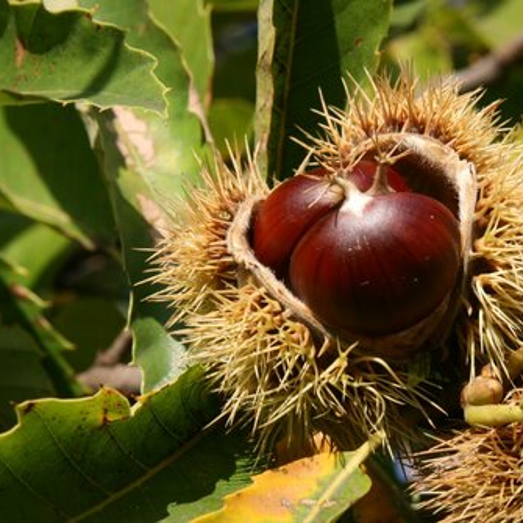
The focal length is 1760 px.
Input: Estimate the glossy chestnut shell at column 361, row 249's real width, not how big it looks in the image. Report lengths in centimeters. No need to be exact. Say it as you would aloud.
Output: Three centimetres
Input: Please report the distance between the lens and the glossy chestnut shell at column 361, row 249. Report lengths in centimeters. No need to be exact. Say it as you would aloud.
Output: Twenty-eight centimetres
